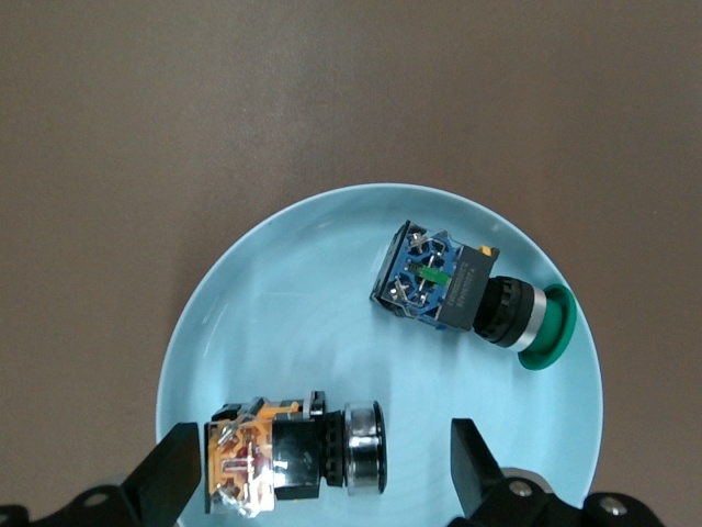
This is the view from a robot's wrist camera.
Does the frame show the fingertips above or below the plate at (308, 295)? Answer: Below.
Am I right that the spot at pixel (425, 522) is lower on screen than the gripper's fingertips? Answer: Yes.
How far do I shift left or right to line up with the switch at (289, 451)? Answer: 13 mm to the left.
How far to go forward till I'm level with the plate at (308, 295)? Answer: 29 mm.
